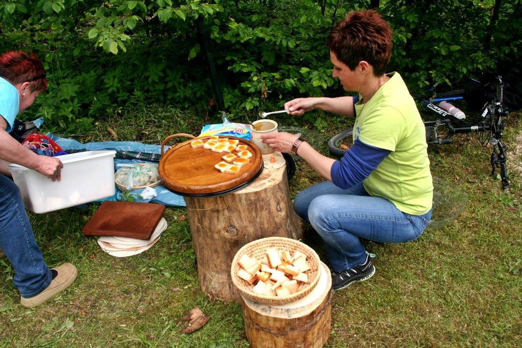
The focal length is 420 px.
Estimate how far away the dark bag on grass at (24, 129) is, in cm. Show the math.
Edges: (11, 135), (33, 122)
True span ~ 24.3 cm
Apparent span = sqrt((33 - 11)**2 + (135 - 122)**2) = 26 px
Depth = focal length * true span / apparent span = 420 * 24.3 / 26 = 392.5 cm
